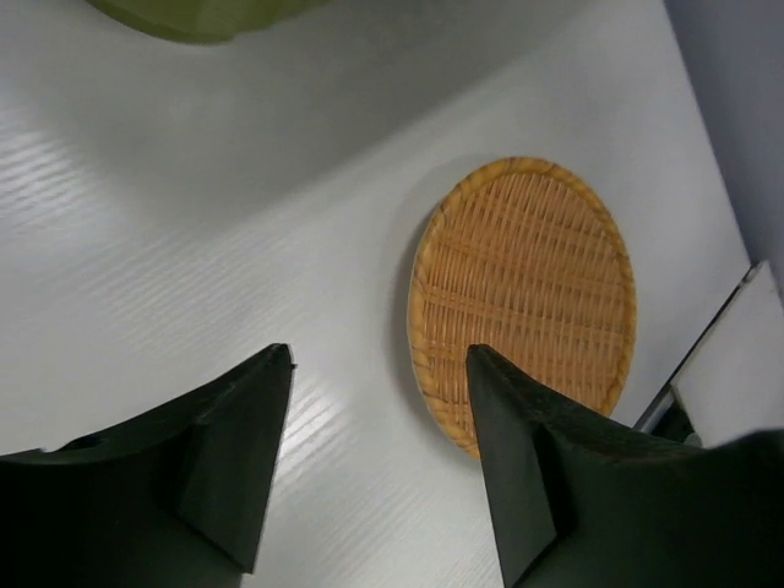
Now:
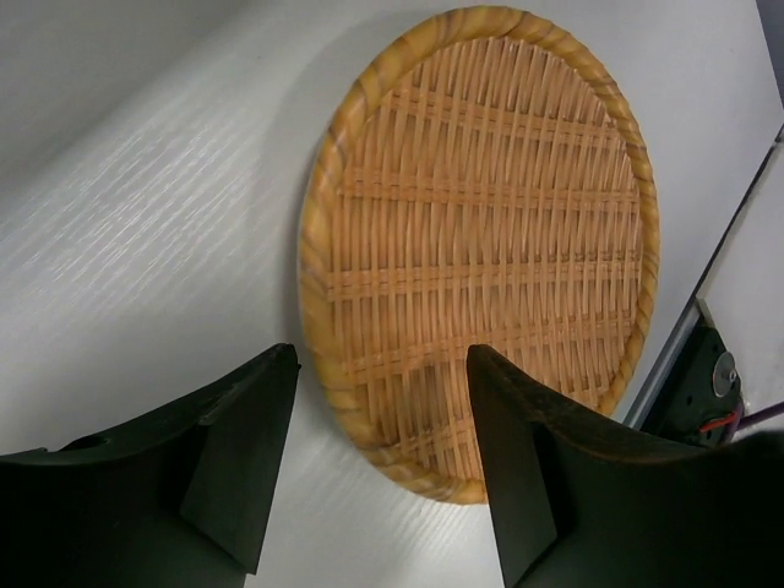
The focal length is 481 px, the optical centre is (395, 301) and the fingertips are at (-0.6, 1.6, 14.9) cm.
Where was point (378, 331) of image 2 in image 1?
[445, 329]
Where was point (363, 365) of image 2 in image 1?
[434, 345]
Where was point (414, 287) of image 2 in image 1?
[469, 310]
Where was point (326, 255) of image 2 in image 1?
[427, 272]
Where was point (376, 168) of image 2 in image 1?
[459, 233]
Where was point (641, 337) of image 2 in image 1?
[619, 388]
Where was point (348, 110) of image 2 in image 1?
[452, 198]
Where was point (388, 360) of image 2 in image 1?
[448, 349]
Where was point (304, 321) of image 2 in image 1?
[409, 305]
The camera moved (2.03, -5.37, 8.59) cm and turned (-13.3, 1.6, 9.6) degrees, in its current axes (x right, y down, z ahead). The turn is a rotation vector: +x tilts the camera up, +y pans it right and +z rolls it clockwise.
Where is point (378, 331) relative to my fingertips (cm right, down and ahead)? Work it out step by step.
Match in image 1: (445, 329)
Lens distortion: small
With the camera's turn undone = (445, 329) rotated by (13.3, -1.6, -9.6) degrees = (427, 209)
Parallax in y = 209 - 331 = -122 px
Pixels from centre = 209 - 301 = -92 px
Depth = (focal length * move down - pixels from centre * move ahead) / parallax = (481 * (-5.37) - (-92) * 8.59) / (-122) = (-2582.97 - (-790.28)) / (-122) = -1792.69 / (-122) = 14.7 cm
Right of the camera = (x - centre x) * depth / focal length = (378 - 395) * 14.7 / 481 = -0.5 cm
Down from the camera = (y - centre y) * depth / focal length = (331 - 301) * 14.7 / 481 = 0.9 cm
Offset = (right, down, depth) - fingertips = (-0.5, 0.9, 14.7) - (-0.6, 1.6, 14.9) = (0.1, -0.7, -0.2) cm
Between the fingers? yes
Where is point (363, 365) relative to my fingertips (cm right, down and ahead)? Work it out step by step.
Match in image 1: (434, 345)
Lens distortion: small
With the camera's turn undone = (434, 345) rotated by (13.3, -1.6, -9.6) degrees = (418, 227)
Parallax in y = 227 - 365 = -138 px
Pixels from centre = 227 - 301 = -74 px
Depth = (focal length * move down - pixels from centre * move ahead) / parallax = (481 * (-5.37) - (-74) * 8.59) / (-138) = (-2582.97 - (-635.66)) / (-138) = -1947.31 / (-138) = 14.1 cm
Right of the camera = (x - centre x) * depth / focal length = (363 - 395) * 14.1 / 481 = -0.9 cm
Down from the camera = (y - centre y) * depth / focal length = (365 - 301) * 14.1 / 481 = 1.9 cm
Offset = (right, down, depth) - fingertips = (-0.9, 1.9, 14.1) - (-0.6, 1.6, 14.9) = (-0.3, 0.3, -0.8) cm
Between the fingers? yes
